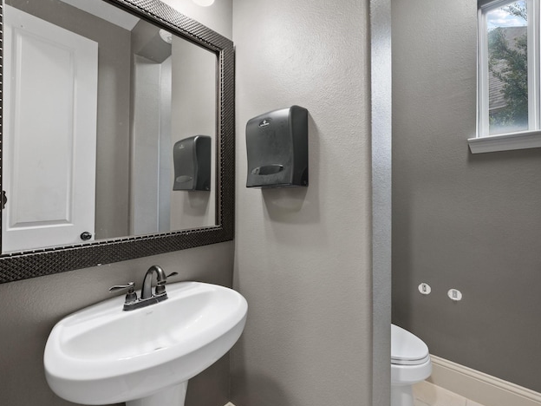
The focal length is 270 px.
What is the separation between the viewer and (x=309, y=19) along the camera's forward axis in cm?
111

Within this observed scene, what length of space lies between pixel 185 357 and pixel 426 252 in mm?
1641

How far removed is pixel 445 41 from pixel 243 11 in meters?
1.28

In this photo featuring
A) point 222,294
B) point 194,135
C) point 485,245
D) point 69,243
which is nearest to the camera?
point 69,243

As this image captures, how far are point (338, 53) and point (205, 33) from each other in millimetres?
662

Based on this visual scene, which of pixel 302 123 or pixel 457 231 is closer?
pixel 302 123

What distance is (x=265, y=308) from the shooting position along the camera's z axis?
4.17ft

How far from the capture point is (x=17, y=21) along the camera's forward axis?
823 millimetres

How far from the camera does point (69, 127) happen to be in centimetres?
94

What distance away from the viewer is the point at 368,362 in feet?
3.13

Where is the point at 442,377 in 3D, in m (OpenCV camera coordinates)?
(1.09, 1.11, 1.70)

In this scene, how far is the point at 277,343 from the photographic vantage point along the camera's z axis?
123 cm

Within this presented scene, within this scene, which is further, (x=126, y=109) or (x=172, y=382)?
(x=126, y=109)

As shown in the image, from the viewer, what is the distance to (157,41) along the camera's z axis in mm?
1156

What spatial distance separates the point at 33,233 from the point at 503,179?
217 centimetres

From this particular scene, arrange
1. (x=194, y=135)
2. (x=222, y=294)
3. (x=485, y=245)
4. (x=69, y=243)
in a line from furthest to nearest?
1. (x=485, y=245)
2. (x=194, y=135)
3. (x=222, y=294)
4. (x=69, y=243)

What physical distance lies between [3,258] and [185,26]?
3.63 ft

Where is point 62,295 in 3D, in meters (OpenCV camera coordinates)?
(-0.69, 0.31, 0.89)

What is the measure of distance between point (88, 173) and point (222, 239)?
0.63 m

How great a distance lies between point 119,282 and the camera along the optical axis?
1.02m

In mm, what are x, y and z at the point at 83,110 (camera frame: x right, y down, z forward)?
(-669, -331, 962)

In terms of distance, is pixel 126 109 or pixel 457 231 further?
pixel 457 231

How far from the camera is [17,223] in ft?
2.71
